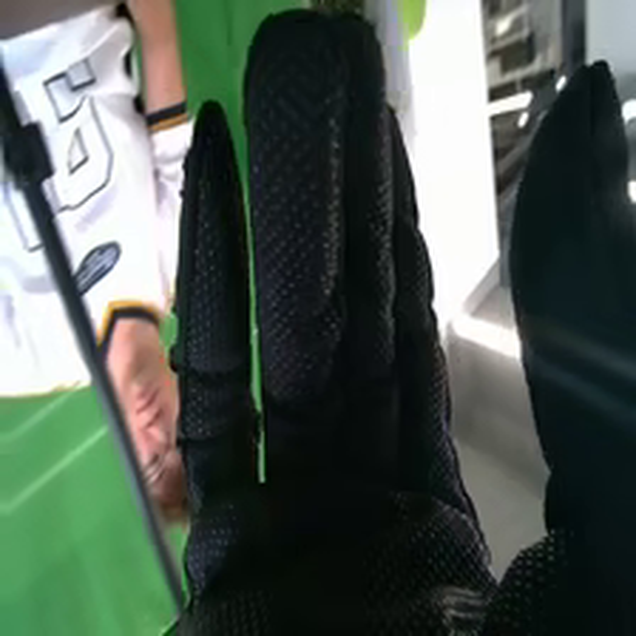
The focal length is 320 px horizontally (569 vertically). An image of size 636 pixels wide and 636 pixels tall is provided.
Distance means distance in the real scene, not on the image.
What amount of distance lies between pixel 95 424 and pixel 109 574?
0.333 metres

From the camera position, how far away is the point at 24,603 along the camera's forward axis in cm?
103.4

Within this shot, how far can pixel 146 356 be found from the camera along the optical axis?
73.7 cm

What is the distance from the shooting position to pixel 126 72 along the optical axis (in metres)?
0.645

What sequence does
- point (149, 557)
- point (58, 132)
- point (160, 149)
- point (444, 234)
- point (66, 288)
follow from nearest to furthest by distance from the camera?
1. point (66, 288)
2. point (58, 132)
3. point (160, 149)
4. point (149, 557)
5. point (444, 234)

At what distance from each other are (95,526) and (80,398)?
0.272 meters

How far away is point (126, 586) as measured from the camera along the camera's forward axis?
120.5cm

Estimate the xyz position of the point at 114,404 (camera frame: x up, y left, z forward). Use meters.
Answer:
(-0.058, 0.242, 0.373)

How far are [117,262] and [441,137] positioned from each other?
2.611 meters

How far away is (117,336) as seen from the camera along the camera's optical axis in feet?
2.381

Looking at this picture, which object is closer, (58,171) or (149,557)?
(58,171)

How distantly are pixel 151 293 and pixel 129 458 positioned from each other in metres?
0.409

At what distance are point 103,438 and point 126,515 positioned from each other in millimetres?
192

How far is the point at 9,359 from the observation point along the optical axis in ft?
2.060

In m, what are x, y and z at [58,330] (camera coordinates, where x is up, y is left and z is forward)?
(-0.017, 0.533, 0.644)

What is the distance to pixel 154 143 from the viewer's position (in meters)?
0.701

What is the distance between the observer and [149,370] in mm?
737

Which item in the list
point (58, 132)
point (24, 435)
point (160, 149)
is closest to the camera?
point (58, 132)

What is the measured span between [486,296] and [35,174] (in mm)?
3167

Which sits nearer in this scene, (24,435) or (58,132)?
(58,132)

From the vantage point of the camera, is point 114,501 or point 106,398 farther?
point 114,501

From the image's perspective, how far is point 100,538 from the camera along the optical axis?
114.3 cm

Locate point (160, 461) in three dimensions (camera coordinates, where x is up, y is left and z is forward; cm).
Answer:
(-19.2, 37.8, 74.9)
